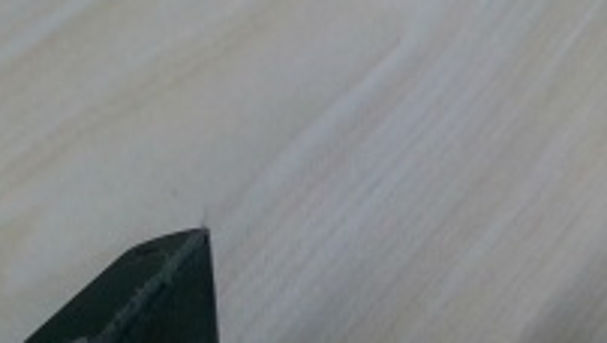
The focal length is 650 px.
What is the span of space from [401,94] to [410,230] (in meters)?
0.032

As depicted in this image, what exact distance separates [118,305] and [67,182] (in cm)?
7.1

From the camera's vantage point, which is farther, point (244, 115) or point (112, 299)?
point (244, 115)

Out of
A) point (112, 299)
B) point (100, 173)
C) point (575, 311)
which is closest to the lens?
point (112, 299)

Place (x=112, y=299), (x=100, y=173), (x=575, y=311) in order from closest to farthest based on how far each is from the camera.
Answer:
(x=112, y=299), (x=575, y=311), (x=100, y=173)

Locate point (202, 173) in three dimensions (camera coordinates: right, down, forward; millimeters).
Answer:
(-20, 1, 140)

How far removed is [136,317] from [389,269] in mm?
61

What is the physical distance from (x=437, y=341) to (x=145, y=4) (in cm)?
10.2

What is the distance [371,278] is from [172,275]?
5.0cm

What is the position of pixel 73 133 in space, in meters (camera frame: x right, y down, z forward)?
(-0.047, -0.007, 0.147)

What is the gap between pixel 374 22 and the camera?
0.507 ft

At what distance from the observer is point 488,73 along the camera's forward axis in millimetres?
145

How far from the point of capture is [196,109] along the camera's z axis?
147 millimetres

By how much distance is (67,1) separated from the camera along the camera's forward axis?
16.4 centimetres

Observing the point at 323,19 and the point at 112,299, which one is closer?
the point at 112,299

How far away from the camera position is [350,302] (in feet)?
0.405

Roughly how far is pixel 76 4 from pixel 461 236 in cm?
10.3

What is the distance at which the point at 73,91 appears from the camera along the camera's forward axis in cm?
15.2

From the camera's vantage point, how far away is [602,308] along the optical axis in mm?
118

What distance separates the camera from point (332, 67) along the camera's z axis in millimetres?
149

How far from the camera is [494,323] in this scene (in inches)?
4.66

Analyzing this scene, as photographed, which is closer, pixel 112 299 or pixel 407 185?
pixel 112 299

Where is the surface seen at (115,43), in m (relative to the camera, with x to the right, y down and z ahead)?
(-0.041, -0.028, 0.157)
